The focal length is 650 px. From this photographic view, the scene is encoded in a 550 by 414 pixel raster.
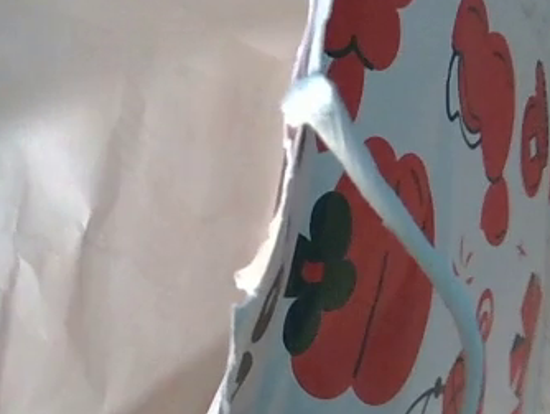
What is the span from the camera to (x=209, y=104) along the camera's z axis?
0.910ft

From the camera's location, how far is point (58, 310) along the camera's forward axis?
22.5 centimetres

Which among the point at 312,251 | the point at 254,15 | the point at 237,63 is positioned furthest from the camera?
the point at 237,63

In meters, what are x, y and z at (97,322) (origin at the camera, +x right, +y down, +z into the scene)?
(-0.067, 0.044, 0.238)

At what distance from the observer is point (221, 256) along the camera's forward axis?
28.6cm

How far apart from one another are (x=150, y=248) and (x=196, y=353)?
51mm

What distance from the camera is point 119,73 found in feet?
0.786

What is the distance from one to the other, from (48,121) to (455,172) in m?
0.139

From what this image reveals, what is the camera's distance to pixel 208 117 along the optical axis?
278mm

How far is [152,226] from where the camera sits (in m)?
0.259

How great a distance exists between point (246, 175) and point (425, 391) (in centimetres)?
16.3

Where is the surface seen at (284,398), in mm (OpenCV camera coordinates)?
(1, 29, 98)

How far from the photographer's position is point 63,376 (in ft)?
0.728

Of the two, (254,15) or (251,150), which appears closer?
(254,15)

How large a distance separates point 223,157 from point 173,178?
2.9cm

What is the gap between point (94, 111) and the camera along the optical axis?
234 mm

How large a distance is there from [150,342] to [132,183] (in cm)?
6.4

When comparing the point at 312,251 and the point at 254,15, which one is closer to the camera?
the point at 312,251

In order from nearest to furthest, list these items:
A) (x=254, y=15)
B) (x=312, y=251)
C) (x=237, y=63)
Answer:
1. (x=312, y=251)
2. (x=254, y=15)
3. (x=237, y=63)

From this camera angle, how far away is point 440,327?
0.154 metres

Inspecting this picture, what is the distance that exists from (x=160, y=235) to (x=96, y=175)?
1.55 inches

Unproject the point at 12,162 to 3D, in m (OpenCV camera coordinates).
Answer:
(-0.089, -0.015, 0.213)
